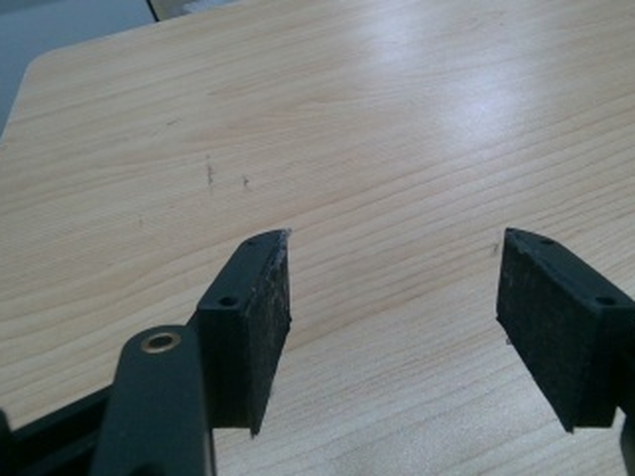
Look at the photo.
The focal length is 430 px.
Q: distance between the spot at [328, 383] and the spot at [219, 88]?
(A) 391 mm (B) 588 mm (C) 260 mm

(C) 260 mm

What's the depth of the spot at [106, 177] in this frame?
(A) 877 mm (B) 290 mm (C) 420 mm (D) 606 mm

(B) 290 mm

Which is farther out, the spot at [493, 201] or the spot at [60, 165]?
(A) the spot at [493, 201] (B) the spot at [60, 165]

(B) the spot at [60, 165]

